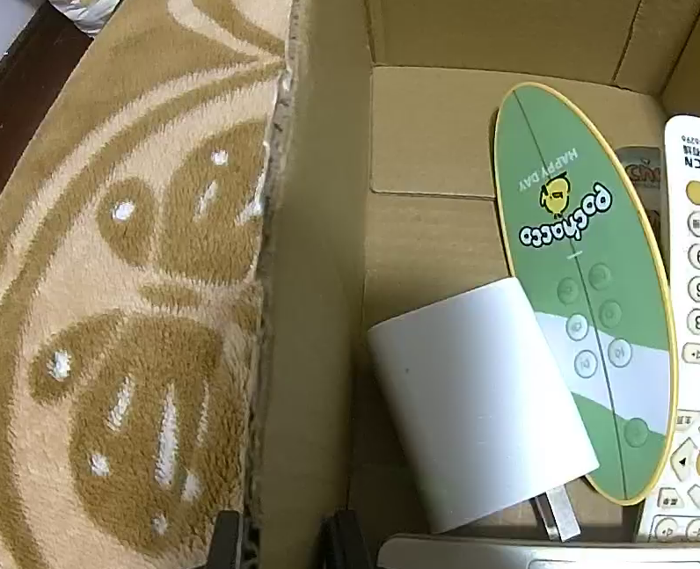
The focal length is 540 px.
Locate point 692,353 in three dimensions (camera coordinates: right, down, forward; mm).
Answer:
(101, 15, 136)

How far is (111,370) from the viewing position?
0.662 feet

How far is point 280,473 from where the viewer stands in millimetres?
79

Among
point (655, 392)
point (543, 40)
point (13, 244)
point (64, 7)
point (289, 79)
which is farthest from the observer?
point (64, 7)

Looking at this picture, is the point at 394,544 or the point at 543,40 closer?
the point at 394,544

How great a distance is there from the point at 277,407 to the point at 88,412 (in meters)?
0.154

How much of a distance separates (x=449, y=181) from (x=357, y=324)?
2.81 inches

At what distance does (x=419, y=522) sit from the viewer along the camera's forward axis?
0.502 ft

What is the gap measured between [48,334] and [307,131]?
0.574ft

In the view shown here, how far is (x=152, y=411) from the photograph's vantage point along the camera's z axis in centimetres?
19.3

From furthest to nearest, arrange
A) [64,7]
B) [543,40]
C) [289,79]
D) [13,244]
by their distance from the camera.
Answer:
[64,7] → [13,244] → [543,40] → [289,79]

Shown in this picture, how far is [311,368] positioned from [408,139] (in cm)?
13.6

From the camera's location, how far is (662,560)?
0.399ft

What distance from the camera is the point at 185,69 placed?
0.890ft

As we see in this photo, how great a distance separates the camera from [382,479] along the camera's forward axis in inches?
6.28

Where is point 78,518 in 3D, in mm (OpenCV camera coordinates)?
(-106, 89, 178)

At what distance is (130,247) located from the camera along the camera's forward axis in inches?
8.87

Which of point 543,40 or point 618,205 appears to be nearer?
point 618,205

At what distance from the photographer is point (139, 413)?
7.59 inches

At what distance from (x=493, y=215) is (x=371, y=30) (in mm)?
91

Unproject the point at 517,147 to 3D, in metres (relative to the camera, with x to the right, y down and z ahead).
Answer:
(0.059, -0.050, 0.183)
